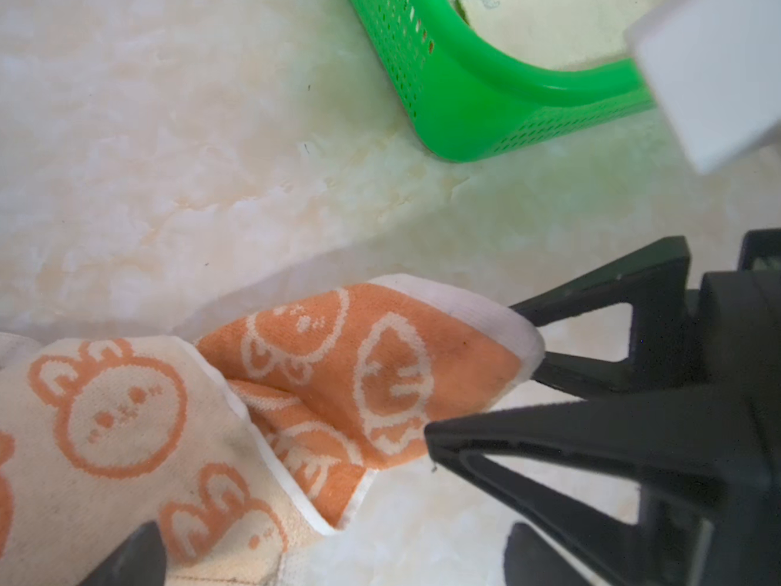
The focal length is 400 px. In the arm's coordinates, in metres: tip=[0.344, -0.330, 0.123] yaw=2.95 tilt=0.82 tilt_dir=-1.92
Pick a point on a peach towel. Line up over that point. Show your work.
Peach towel: pixel (122, 408)
Where the gripper would land: (296, 510)
Error right in the image ≈ -0.074 m
Error up in the image ≈ 0.039 m
Image right, in the arm's axes = (cos(yaw), sin(yaw)) = (cos(2.95), sin(2.95)) = (-0.982, 0.190)
Image up, in the arm's axes = (-sin(yaw), cos(yaw)) = (-0.190, -0.982)
Move = error right × image right + error up × image up = -0.074 × (-0.982, 0.190) + 0.039 × (-0.190, -0.982) = (0.065, -0.052) m
Target = tip + move = (0.344, -0.330) + (0.065, -0.052) = (0.409, -0.382) m
Length of the move = √(0.065² + (-0.052)²) = 0.083 m
Lined up before moving (within 0.02 m)? 0.083 ≥ 0.02, so no
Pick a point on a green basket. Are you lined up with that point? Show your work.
Green basket: pixel (483, 109)
Where the gripper would land: (296, 510)
Error right in the image ≈ 0.092 m
Error up in the image ≈ 0.186 m
Image right, in the arm's axes = (cos(yaw), sin(yaw)) = (cos(2.95), sin(2.95)) = (-0.982, 0.190)
Image up, in the arm's axes = (-sin(yaw), cos(yaw)) = (-0.190, -0.982)
Move = error right × image right + error up × image up = 0.092 × (-0.982, 0.190) + 0.186 × (-0.190, -0.982) = (-0.126, -0.165) m
Target = tip + move = (0.344, -0.330) + (-0.126, -0.165) = (0.218, -0.495) m
Length of the move = √((-0.126)² + (-0.165)²) = 0.208 m
Lined up (within 0.02 m)? 0.208 ≥ 0.02, so no
